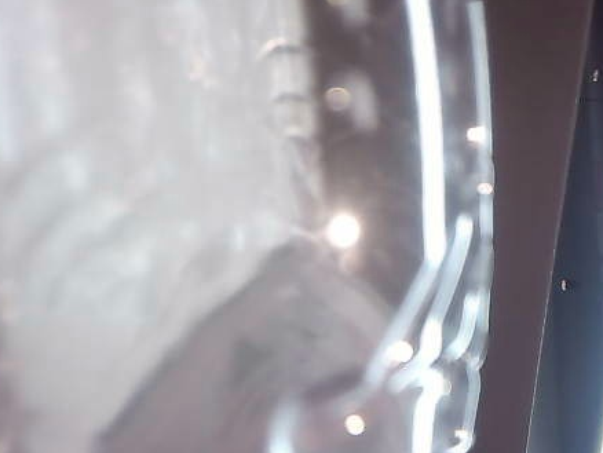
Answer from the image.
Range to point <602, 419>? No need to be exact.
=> 371cm
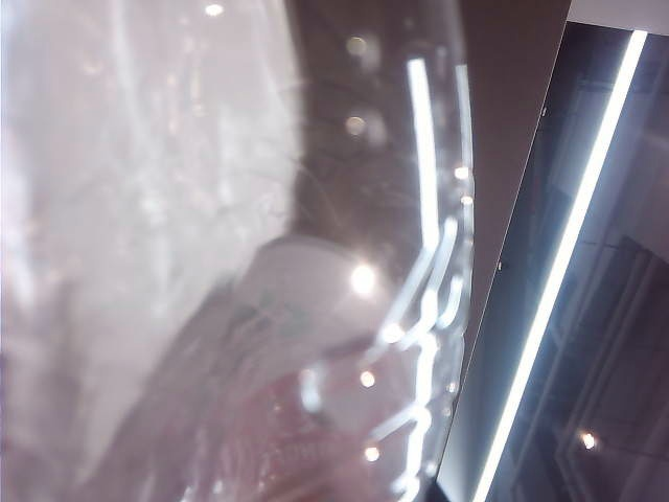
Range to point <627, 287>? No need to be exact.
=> 306cm
